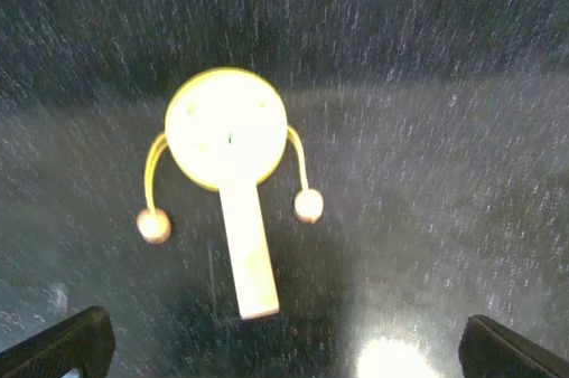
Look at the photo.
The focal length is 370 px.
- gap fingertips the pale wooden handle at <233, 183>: 2.7 inches
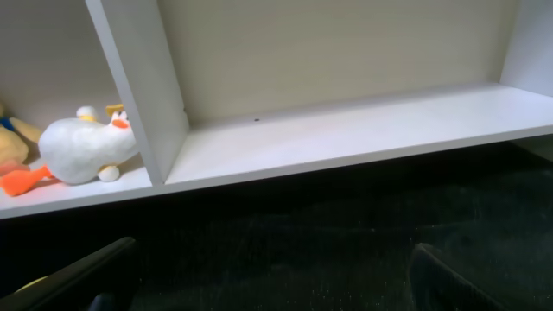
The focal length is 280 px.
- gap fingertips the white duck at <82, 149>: 12.0 inches
